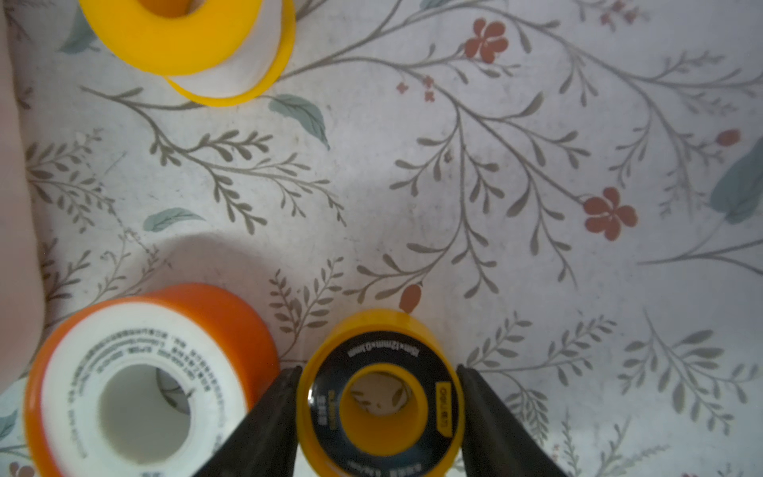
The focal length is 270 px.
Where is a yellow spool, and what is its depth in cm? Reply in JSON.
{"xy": [353, 443], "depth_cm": 8.1}
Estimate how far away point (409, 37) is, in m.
0.102
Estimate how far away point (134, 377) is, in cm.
9.6
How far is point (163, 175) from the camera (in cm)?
10.6
